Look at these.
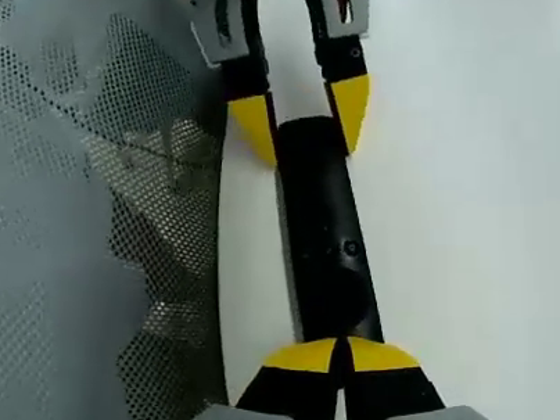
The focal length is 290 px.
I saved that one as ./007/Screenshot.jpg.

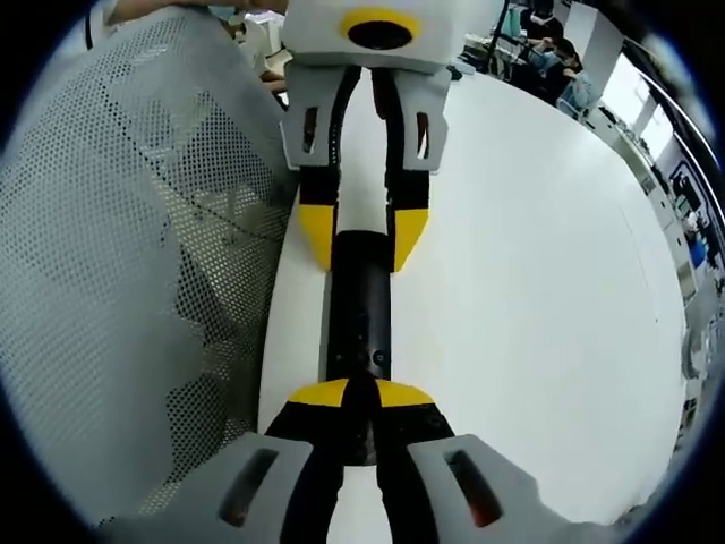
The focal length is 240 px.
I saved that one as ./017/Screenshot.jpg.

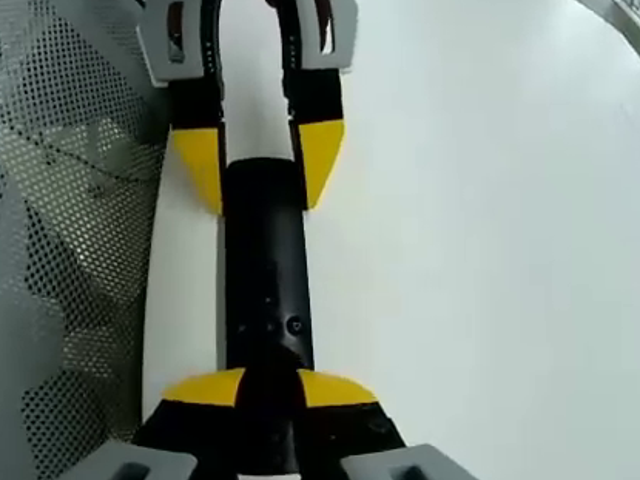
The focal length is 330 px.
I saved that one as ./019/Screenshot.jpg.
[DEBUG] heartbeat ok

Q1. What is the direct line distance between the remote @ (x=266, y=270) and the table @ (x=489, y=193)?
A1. It comes to 150 millimetres.

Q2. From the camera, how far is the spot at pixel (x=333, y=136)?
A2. It's roughly 138 millimetres from the lens.

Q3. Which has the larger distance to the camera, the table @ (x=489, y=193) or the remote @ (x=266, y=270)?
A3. The table lies farther out.

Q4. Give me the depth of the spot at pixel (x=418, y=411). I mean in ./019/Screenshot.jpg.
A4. Maybe 141 millimetres.

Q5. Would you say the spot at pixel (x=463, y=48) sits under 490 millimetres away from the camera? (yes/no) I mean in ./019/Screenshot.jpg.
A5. Yes.

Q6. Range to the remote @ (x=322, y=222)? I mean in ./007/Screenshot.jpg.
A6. Roughly 146 millimetres.

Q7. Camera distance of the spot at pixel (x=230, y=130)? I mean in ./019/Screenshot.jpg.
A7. The spot at pixel (x=230, y=130) sits about 184 millimetres away.

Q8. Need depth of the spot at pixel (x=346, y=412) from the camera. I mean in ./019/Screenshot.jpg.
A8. Roughly 80 millimetres.

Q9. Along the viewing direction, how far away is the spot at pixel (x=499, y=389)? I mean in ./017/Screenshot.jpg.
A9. The depth is 135 millimetres.

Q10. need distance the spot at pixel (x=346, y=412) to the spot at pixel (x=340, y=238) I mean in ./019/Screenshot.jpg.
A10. They're about 100 millimetres apart.

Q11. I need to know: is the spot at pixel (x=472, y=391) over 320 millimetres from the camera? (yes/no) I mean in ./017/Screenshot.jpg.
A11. No.

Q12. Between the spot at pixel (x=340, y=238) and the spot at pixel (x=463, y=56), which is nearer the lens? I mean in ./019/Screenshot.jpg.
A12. The spot at pixel (x=340, y=238) sits closer.

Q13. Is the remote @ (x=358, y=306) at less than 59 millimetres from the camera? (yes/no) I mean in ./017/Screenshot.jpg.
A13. No.

